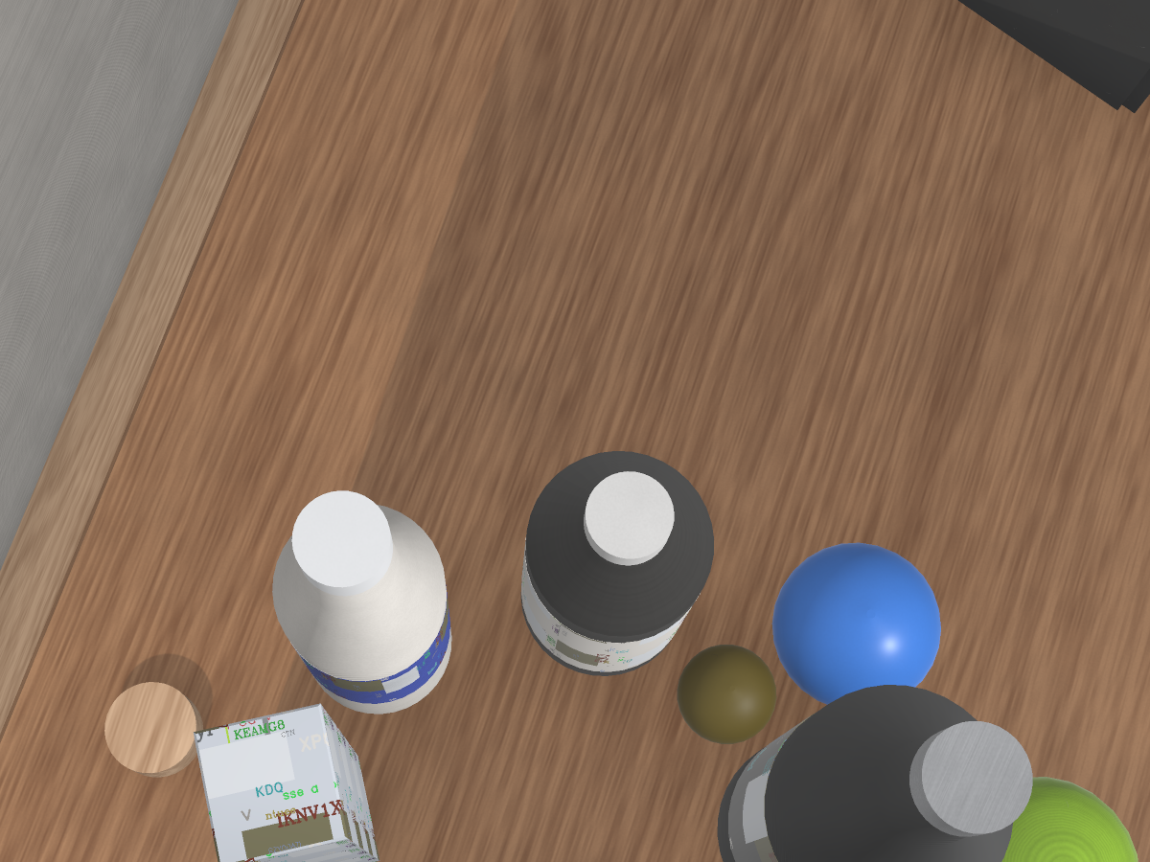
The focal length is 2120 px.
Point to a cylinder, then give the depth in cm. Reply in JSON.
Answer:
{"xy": [152, 729], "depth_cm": 83.8}

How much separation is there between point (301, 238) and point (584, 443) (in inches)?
5.93

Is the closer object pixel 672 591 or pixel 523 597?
pixel 672 591

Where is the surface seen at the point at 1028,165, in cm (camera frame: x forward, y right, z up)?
(93.2, 19.9, 11.7)

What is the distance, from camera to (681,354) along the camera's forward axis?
90.6 centimetres

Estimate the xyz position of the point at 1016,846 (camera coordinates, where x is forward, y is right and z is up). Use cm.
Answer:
(79.9, 16.6, -15.6)

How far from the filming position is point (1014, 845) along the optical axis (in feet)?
2.623

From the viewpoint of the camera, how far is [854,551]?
835mm

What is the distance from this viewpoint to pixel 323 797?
65.7 centimetres

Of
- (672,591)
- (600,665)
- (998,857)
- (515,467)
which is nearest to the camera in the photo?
(998,857)

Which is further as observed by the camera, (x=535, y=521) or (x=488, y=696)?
(x=488, y=696)

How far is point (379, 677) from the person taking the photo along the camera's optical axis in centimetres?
74.9

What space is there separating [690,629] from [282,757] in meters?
0.260

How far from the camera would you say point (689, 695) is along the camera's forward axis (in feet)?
2.757

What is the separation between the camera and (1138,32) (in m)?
0.876

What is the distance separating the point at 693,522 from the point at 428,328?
198 millimetres

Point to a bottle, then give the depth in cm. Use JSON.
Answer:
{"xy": [879, 785], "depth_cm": 62.6}

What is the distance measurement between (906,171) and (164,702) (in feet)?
1.275

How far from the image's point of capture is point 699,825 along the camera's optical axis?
86.0 cm
